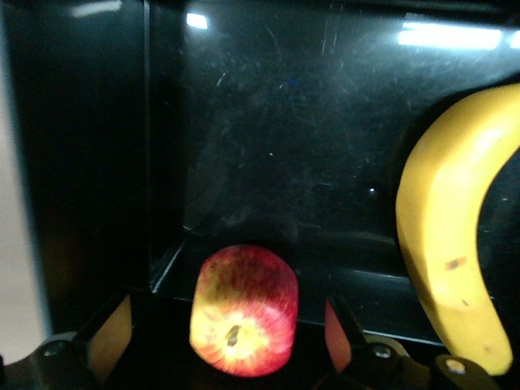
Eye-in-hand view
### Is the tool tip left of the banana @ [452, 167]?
yes

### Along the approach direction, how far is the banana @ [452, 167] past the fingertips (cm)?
0.8 cm or so.

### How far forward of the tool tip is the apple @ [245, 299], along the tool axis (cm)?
1.7 cm or so.

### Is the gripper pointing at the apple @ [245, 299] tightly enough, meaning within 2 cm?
yes

